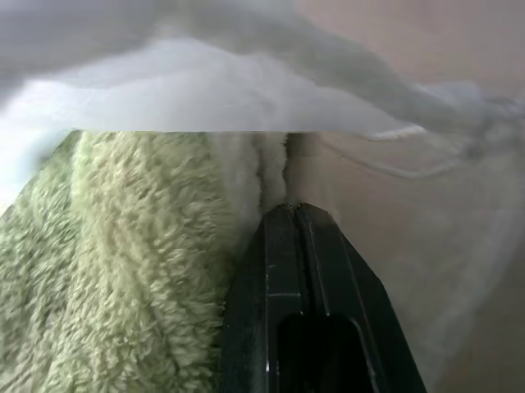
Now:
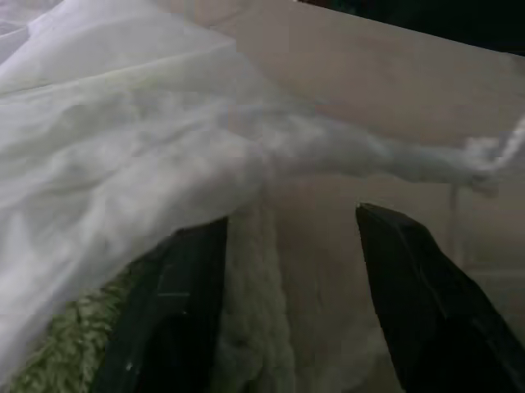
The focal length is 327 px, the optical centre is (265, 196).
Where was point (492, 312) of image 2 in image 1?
on the gripper
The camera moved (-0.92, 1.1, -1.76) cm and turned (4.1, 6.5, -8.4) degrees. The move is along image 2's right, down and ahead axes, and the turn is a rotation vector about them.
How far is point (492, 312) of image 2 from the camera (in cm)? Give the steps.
In image 1: it moves with the camera, so can't triangulate
Depth ≈ 5.9 cm
